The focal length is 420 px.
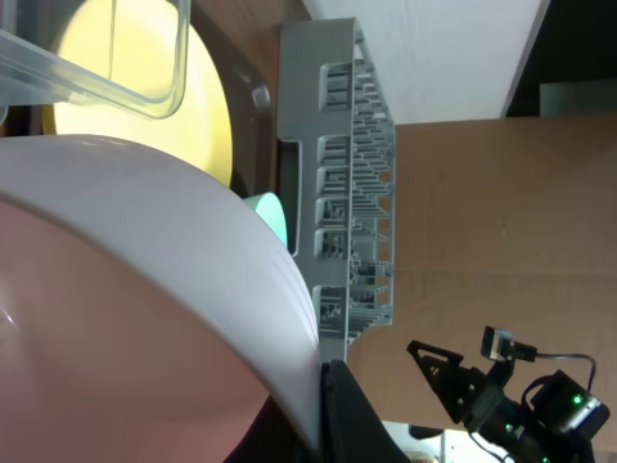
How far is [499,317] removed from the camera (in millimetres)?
1040

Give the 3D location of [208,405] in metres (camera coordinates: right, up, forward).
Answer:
(-0.033, -0.058, 0.138)

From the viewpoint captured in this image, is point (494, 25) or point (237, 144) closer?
point (237, 144)

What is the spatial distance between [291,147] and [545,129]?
809 mm

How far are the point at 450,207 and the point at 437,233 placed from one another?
7.6cm

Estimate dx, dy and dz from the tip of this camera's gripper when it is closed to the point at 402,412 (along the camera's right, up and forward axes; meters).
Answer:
(0.250, -0.444, 1.003)

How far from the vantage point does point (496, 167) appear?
1071 millimetres

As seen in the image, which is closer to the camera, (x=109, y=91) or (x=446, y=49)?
(x=109, y=91)

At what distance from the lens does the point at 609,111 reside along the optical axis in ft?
3.284

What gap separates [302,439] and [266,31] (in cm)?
52.9

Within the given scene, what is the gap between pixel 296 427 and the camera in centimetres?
6.4

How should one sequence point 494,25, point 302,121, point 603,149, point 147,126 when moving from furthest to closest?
point 603,149 > point 494,25 > point 302,121 > point 147,126

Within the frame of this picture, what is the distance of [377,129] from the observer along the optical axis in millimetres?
898

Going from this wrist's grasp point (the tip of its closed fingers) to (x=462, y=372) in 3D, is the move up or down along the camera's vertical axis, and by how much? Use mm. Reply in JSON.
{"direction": "down", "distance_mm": 136}

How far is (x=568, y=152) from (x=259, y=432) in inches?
46.54

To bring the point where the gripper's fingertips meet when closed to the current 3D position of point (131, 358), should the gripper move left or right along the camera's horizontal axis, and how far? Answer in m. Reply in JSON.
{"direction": "left", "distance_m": 0.061}

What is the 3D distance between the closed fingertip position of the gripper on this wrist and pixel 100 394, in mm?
87

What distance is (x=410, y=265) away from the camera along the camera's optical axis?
111.8 cm

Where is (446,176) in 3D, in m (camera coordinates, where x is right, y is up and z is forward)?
(0.369, 0.146, 1.108)

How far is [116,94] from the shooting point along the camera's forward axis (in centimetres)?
14.8

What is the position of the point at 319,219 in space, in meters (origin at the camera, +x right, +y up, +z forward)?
(0.014, 0.015, 0.529)

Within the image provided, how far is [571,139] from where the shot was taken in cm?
102.2

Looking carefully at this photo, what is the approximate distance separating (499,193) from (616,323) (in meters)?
0.403

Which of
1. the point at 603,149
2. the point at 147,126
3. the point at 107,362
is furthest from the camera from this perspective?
the point at 603,149

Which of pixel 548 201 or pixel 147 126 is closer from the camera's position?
pixel 147 126

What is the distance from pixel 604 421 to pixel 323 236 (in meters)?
0.403

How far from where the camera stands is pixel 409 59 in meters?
0.817
